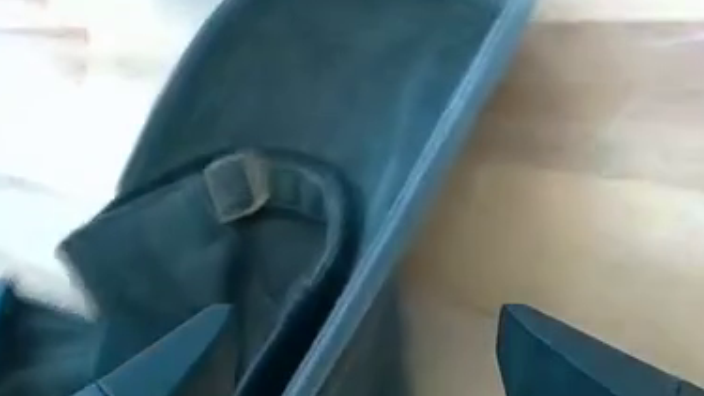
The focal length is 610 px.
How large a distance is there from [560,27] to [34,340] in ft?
0.749

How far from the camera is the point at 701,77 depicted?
0.172m

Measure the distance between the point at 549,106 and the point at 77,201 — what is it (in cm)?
26.0

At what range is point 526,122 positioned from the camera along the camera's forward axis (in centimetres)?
19.8

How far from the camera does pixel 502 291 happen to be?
0.198 m

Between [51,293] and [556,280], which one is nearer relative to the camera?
[556,280]

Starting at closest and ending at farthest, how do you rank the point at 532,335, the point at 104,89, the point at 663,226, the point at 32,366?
1. the point at 532,335
2. the point at 663,226
3. the point at 32,366
4. the point at 104,89

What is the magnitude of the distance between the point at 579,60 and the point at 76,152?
271mm

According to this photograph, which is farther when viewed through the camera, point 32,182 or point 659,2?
point 32,182

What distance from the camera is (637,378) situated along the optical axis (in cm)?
7.7

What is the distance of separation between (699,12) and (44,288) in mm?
348

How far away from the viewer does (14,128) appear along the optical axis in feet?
1.259

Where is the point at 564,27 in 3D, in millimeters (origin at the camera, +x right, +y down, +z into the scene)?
(65, -52, 194)

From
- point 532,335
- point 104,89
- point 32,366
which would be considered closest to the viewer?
point 532,335

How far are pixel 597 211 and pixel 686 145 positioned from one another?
0.094 ft

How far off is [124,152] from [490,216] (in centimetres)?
20.1

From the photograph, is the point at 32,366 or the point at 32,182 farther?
the point at 32,182

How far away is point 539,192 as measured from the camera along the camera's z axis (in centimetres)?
19.4

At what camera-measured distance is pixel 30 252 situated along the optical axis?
363 mm

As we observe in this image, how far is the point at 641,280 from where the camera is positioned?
6.91 inches

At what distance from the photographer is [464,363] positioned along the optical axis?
0.202m

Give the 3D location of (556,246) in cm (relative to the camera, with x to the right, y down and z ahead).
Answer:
(6.3, 1.5, 18.9)

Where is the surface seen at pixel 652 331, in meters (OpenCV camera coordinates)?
(0.084, 0.038, 0.173)
